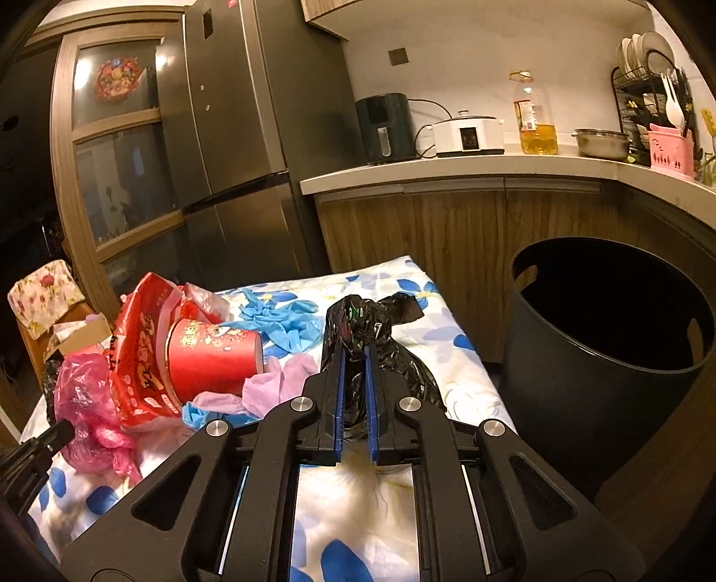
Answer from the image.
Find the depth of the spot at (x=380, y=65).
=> 39.5 in, roughly.
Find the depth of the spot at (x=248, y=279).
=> 41.4 in, roughly.
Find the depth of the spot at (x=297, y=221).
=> 34.3 in, roughly.
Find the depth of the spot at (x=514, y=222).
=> 24.8 in, roughly.
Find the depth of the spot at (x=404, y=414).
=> 2.8 in, roughly.
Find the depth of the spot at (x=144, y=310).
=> 7.8 in, roughly.
